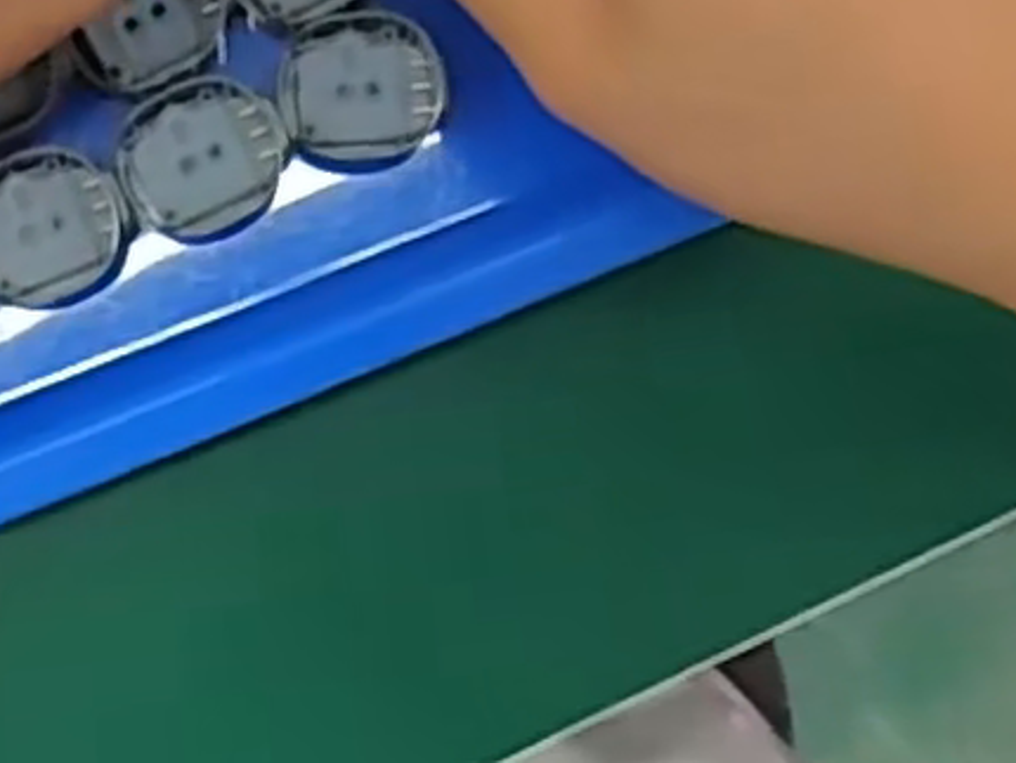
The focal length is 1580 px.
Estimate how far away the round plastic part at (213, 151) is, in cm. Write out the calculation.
Edge pixels: (117, 156), (287, 156)
True size ≈ 2.9 cm
Apparent size = 287 − 117 = 170 px
Depth = focal length × true size / apparent size = 1580 × 2.9 / 170 = 27.0 cm
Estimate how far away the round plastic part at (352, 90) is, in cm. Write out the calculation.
Edge pixels: (277, 90), (447, 90)
True size ≈ 3.0 cm
Apparent size = 447 − 277 = 170 px
Depth = focal length × true size / apparent size = 1580 × 3.0 / 170 = 27.9 cm
